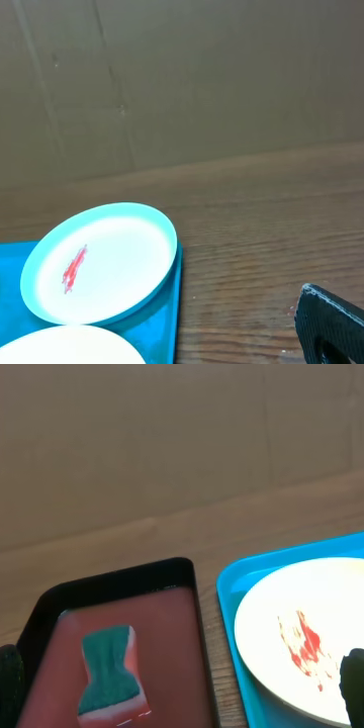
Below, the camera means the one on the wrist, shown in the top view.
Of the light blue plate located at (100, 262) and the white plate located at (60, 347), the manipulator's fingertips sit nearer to the white plate.
